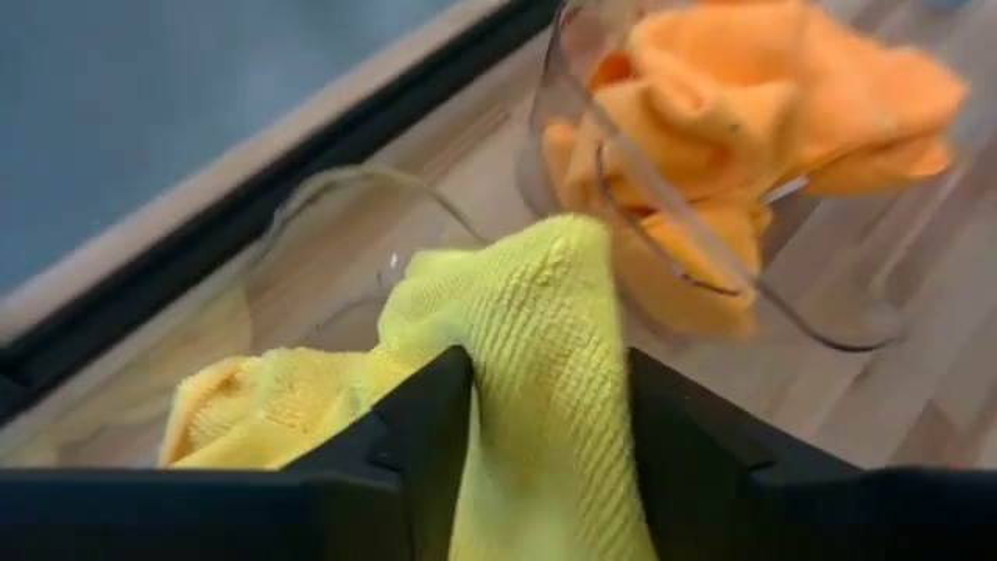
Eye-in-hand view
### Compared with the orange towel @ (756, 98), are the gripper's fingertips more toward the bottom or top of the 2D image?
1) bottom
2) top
1) bottom

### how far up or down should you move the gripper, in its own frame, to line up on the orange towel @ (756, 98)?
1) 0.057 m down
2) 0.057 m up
2) 0.057 m up

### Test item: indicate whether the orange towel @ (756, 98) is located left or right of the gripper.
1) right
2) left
1) right

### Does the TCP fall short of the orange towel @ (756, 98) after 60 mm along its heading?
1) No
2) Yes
2) Yes

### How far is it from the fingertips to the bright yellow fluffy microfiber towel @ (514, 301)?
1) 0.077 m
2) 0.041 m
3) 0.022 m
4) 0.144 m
3) 0.022 m

